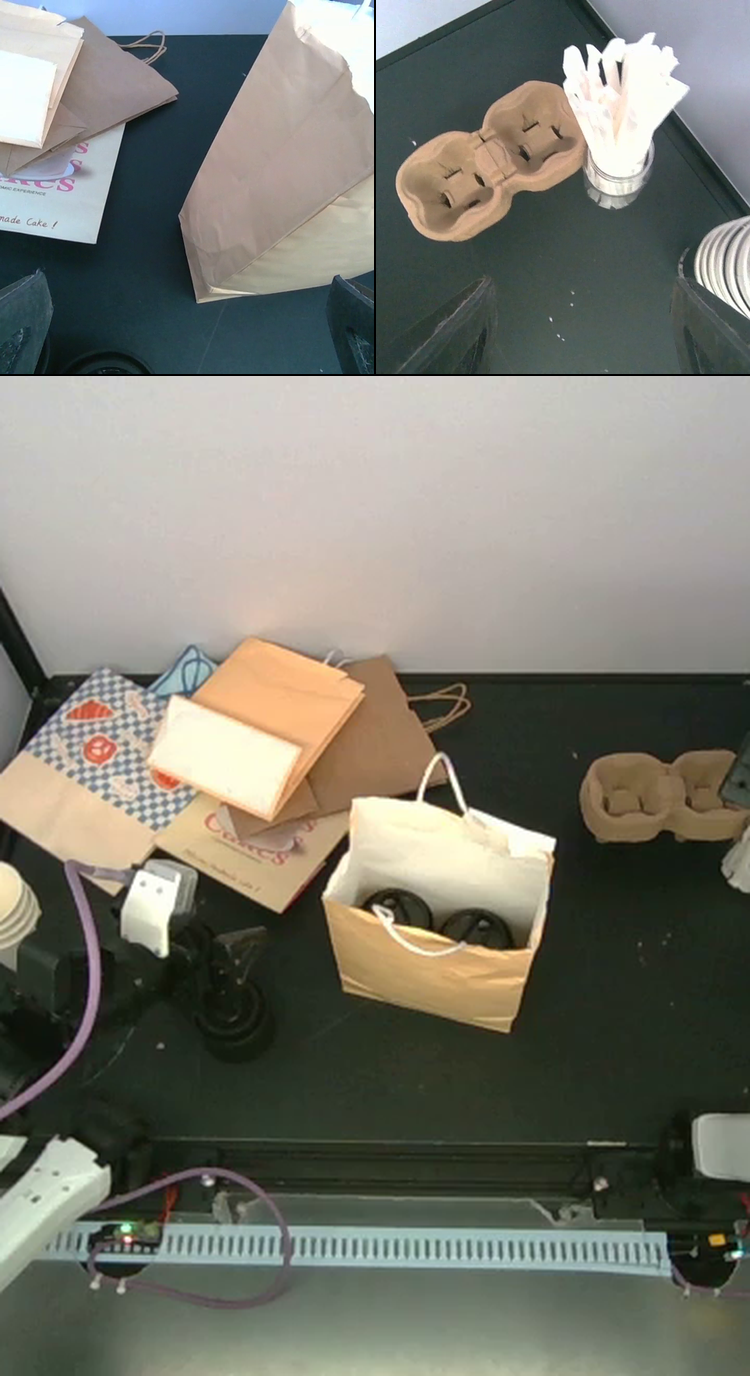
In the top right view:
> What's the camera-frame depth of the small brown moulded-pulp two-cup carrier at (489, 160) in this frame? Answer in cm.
It's 33.2 cm away.
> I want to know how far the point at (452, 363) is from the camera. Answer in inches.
Estimated at 2.9 in.
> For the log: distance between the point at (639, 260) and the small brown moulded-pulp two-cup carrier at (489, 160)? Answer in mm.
About 220 mm, straight-line.
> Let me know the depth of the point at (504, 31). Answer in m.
It's about 0.488 m away.
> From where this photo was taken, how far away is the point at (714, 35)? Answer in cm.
It's roughly 32.3 cm from the lens.
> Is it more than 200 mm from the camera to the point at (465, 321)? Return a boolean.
False
